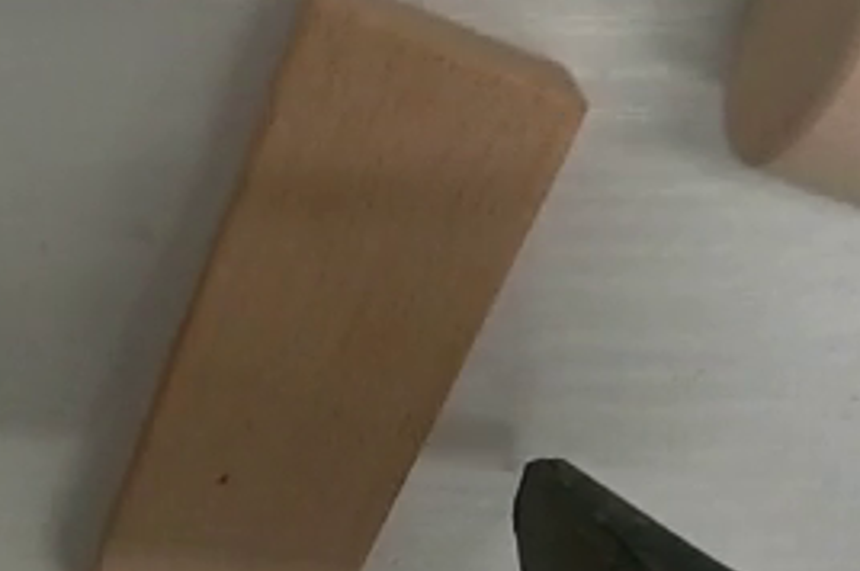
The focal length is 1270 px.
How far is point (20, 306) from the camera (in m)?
0.153
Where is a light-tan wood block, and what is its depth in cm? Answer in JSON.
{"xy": [409, 142], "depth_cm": 12.9}
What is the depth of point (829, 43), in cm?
11.3
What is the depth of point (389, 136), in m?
0.129
